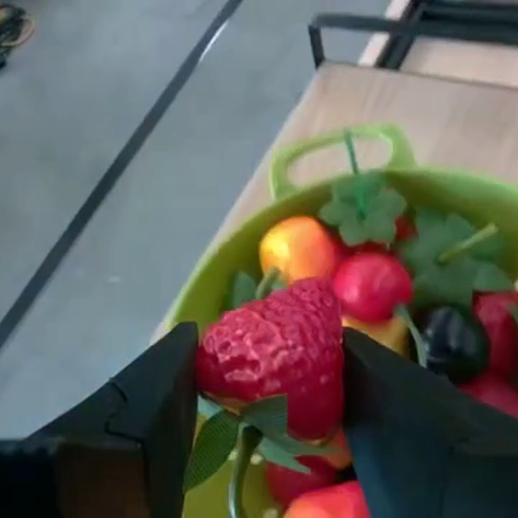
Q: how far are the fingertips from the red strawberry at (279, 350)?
2.0 cm.
